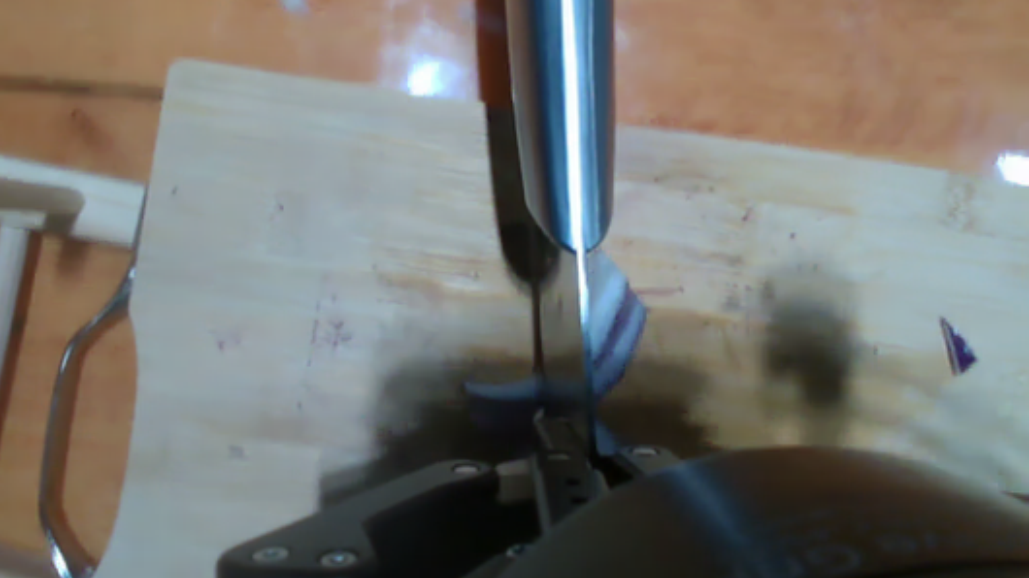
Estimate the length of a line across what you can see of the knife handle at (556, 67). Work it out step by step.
Real size ~ 2.0 cm
Endpoints: (512, 69), (611, 66)
Size in the image = sqrt((611 - 512)**2 + (69 - 66)**2) = 99 px
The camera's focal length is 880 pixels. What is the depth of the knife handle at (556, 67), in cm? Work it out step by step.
Distance = focal length * real size / size in the image = 880 * 2.0 / 99 = 17.8 cm
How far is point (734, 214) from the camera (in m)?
0.260
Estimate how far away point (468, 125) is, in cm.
26.4
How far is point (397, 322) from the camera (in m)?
0.264
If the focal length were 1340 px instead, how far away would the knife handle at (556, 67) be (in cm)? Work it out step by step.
Distance = focal length * real size / size in the image = 1340 * 2.0 / 99 = 27.1 cm
